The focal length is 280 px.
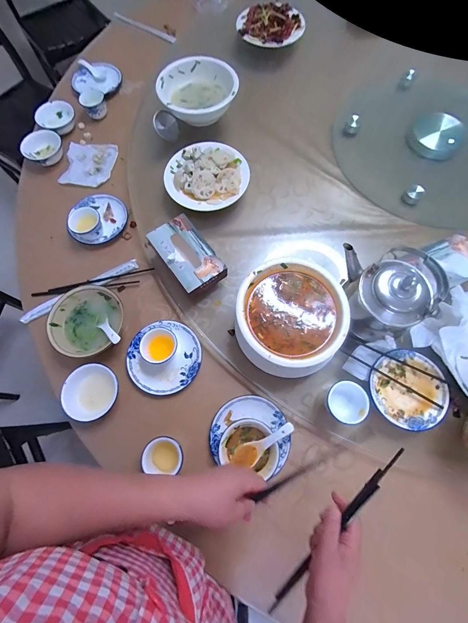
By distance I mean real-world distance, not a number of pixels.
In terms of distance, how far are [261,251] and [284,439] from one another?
448 mm

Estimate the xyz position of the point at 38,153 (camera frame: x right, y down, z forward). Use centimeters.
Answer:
(-57.4, -46.6, 81.1)

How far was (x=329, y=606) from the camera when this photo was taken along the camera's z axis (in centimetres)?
33.5

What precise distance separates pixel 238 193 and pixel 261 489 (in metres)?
0.632

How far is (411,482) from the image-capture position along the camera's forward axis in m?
0.595

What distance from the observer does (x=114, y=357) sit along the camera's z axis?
2.045ft

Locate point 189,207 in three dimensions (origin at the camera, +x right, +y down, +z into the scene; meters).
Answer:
(-0.113, -0.263, 0.697)

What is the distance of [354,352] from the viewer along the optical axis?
0.574 m

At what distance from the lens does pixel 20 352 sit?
1.392 metres

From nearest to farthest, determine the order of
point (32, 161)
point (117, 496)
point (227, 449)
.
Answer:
point (117, 496) < point (227, 449) < point (32, 161)

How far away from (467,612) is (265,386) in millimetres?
514

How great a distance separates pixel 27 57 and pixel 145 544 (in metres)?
2.140

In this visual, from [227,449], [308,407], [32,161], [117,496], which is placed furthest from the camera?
[32,161]

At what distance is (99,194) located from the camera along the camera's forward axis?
74.6cm

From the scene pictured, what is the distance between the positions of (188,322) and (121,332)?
0.509 feet

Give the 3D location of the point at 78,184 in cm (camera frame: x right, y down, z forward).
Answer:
(-43.8, -36.0, 78.0)

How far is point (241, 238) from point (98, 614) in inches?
26.94

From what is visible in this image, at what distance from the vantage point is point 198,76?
80.3 centimetres

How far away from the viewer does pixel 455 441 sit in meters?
0.555

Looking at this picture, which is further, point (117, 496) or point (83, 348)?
point (83, 348)

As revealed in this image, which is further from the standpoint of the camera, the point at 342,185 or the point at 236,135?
the point at 236,135

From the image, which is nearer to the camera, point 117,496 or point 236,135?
point 117,496

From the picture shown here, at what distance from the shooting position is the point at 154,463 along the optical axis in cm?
52.9
